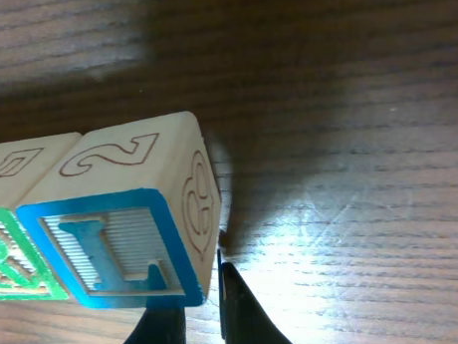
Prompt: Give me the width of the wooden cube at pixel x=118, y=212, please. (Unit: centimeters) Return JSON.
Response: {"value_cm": 4.1}

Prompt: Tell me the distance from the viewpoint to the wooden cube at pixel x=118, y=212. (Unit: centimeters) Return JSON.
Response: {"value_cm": 5.4}

